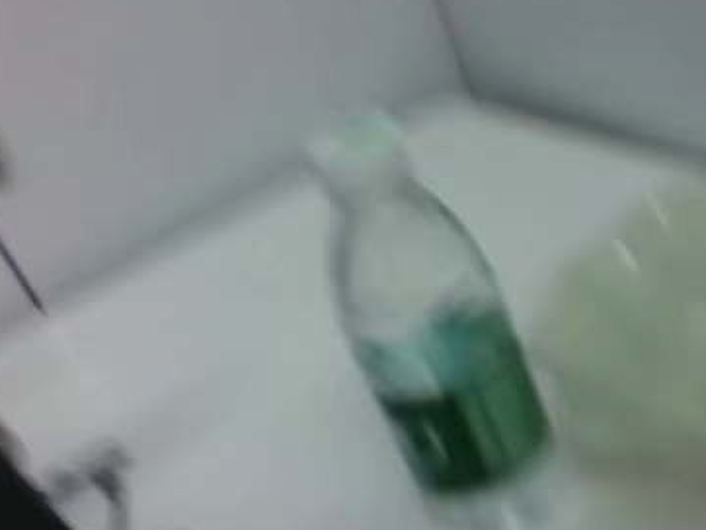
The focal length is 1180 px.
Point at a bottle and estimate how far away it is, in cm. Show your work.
Position in the image: (437, 369)
Endpoints: (355, 358), (504, 299)
Span in pixels = √((504 - 355)² + (358 - 299)²) = 160 px
Physical span ≈ 5.9 cm
Depth = focal length × physical span / span in pixels = 1180 × 5.9 / 160 = 43.5 cm
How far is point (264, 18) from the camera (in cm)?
85.2
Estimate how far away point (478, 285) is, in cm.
42.9
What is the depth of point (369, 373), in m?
0.437
